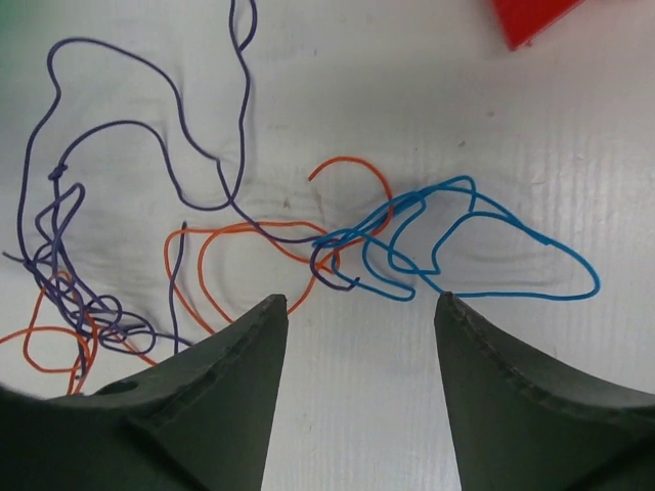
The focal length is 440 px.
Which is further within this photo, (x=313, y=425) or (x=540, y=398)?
(x=313, y=425)

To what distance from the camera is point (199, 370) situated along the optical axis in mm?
84

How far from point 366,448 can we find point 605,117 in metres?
0.193

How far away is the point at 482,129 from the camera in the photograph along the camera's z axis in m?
0.185

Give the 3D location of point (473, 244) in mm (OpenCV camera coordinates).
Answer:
(65, 0, 195)

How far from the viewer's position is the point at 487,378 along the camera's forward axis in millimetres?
85

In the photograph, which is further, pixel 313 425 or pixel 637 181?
pixel 313 425

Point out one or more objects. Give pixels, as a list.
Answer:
- blue cable (566,250)
- orange strand (346,161)

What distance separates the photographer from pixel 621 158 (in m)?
0.170

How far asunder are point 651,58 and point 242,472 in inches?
7.83

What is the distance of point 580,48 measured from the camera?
0.168 metres

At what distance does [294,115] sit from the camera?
210 mm

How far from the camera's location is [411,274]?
20.6cm

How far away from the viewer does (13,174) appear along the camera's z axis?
0.266m

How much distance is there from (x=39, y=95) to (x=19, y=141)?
0.030 meters

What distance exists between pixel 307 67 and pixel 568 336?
17.0cm

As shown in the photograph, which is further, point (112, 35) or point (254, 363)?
point (112, 35)

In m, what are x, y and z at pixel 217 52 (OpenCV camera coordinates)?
(-0.052, -0.092, 0.216)
